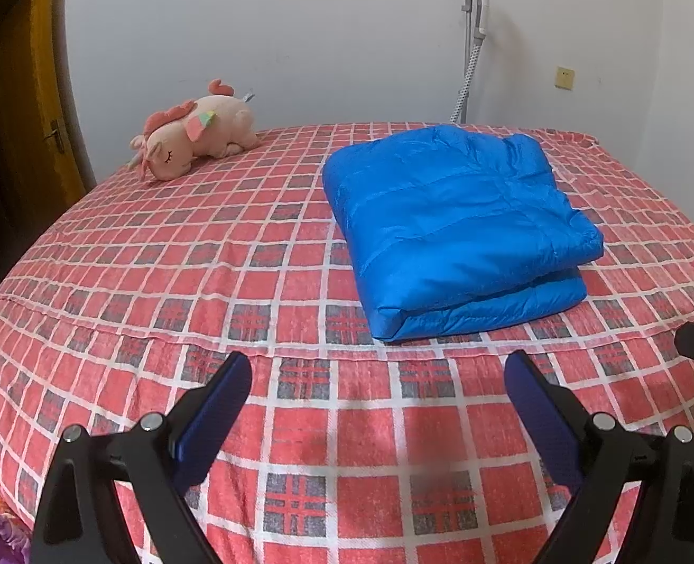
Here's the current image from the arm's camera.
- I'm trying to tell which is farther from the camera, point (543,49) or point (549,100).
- Point (549,100)
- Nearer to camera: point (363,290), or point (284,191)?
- Point (363,290)
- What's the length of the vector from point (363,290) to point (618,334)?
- ~258 mm
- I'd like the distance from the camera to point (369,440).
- ~203 mm
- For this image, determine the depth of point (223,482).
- ~182 mm
